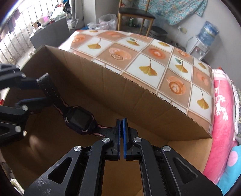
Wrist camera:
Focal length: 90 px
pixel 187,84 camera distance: 21.5 cm.
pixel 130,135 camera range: 8.4 cm.
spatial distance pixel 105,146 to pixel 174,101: 18.9 cm.
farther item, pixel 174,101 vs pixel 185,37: Pixel 185,37.
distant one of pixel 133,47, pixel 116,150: Pixel 133,47.
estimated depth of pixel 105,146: 7.0 cm.
